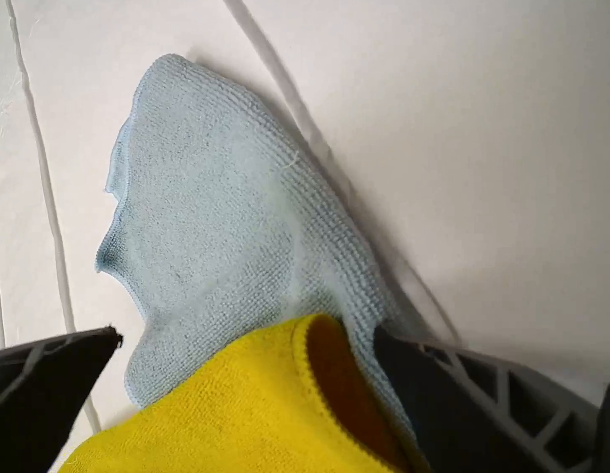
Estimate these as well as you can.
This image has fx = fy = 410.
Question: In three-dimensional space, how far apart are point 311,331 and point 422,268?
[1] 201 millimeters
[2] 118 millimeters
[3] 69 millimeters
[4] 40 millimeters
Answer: 4

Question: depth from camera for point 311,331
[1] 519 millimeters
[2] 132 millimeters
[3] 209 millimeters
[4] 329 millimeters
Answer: 2

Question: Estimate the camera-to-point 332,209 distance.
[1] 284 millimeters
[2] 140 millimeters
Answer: 2

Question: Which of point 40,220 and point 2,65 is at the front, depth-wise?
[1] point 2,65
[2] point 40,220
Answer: 2

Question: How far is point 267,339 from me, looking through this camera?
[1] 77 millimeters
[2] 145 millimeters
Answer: 2

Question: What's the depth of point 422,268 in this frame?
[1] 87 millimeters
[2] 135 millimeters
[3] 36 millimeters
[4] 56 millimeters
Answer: 2

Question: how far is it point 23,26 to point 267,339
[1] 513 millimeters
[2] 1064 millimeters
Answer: 1

